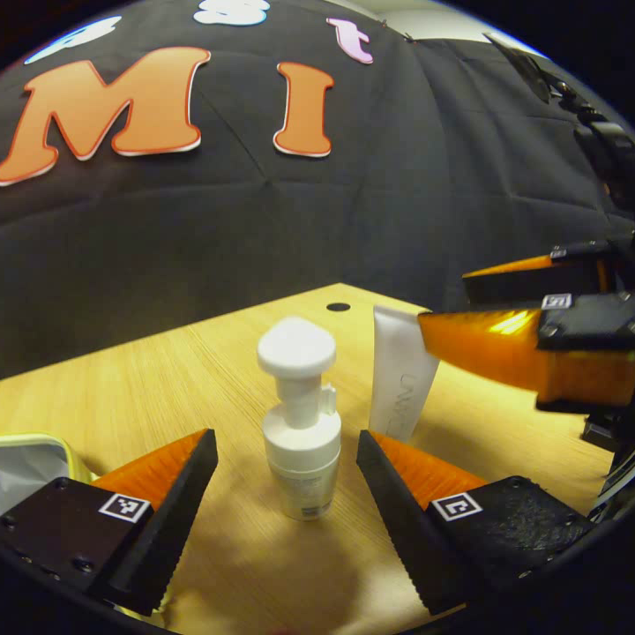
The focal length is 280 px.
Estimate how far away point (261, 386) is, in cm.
37.5
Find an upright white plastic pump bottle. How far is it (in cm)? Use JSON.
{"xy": [300, 414], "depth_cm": 12.9}
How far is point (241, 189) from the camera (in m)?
0.52
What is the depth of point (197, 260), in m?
0.55
